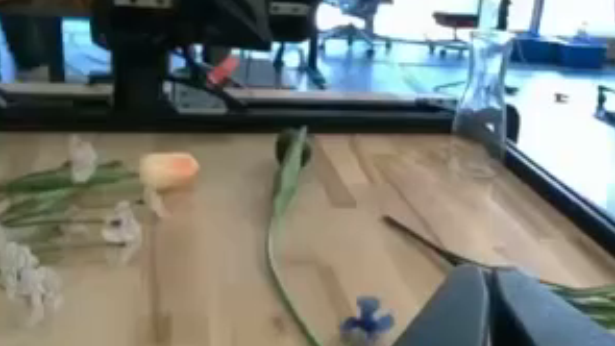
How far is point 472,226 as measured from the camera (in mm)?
562

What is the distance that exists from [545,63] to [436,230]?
4.983 metres

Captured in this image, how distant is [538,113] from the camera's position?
4160 mm

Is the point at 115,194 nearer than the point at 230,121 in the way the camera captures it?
Yes

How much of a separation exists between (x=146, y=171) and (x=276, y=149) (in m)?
0.134

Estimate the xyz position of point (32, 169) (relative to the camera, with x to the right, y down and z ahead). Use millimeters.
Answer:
(-229, -2, 631)

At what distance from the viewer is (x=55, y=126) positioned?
2.384 ft

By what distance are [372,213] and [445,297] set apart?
48.8 cm

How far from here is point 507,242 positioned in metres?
0.533

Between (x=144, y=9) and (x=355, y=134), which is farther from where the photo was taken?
(x=355, y=134)

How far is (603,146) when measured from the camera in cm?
356.5

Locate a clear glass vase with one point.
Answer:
(486, 84)

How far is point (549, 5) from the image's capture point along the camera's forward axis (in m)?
5.127

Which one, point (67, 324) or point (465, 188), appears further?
point (465, 188)

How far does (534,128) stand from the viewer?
3854 millimetres

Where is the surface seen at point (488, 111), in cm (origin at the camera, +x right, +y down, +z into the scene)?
(18.8, -6.4, 68.3)

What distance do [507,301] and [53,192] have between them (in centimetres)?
51.2

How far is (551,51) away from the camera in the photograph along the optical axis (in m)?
5.047
